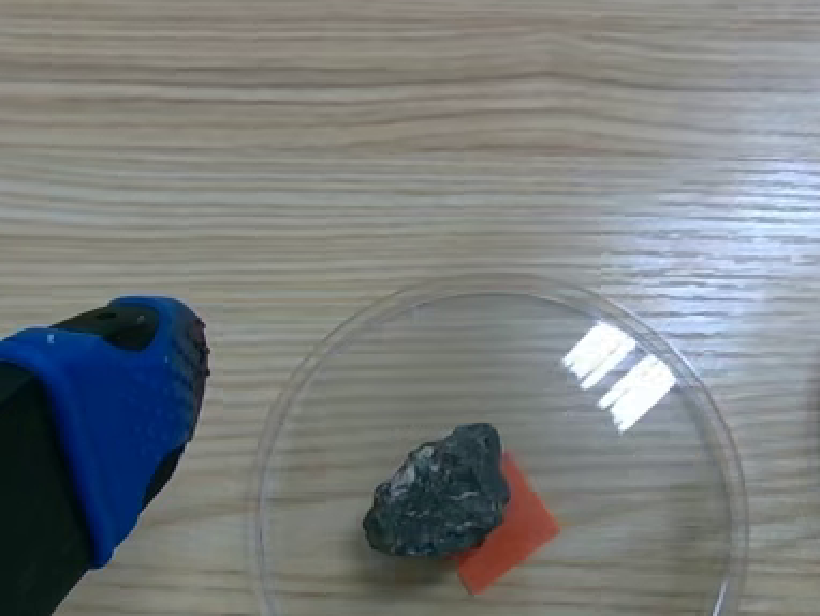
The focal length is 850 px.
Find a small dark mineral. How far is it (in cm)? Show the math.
Location: (443, 503)
Endpoints: (364, 517), (502, 476)
Apparent size = √((502 − 364)² + (517 − 476)²) = 144 px
Real size ≈ 2.6 cm
Depth = focal length × real size / apparent size = 850 × 2.6 / 144 = 15.3 cm
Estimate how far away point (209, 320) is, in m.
0.177
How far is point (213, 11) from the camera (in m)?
0.199
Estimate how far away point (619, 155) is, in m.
0.190
